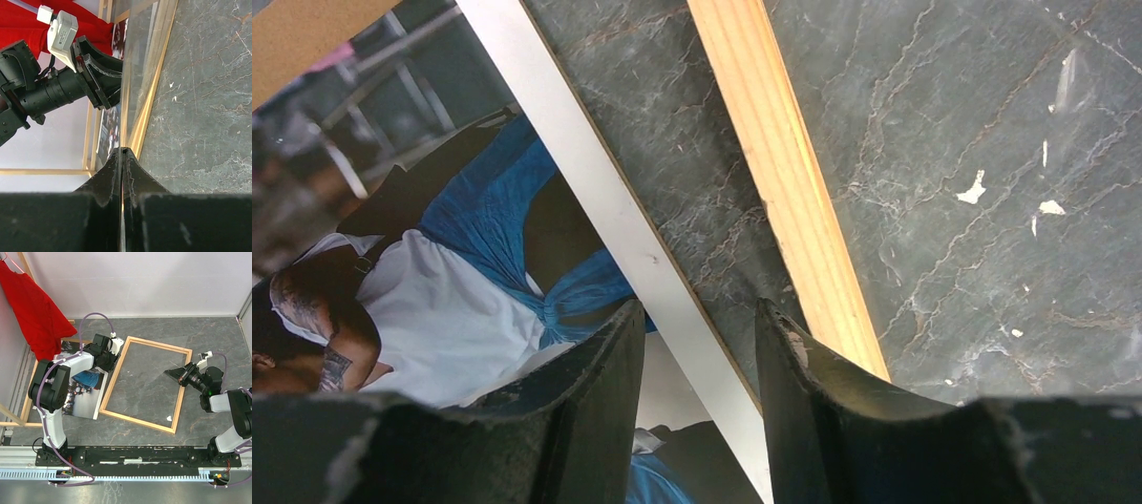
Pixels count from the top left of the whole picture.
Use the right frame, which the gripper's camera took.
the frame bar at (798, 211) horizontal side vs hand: right
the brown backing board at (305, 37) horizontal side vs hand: left
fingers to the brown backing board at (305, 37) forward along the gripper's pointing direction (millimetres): 59
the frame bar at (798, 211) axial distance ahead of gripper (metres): 0.011
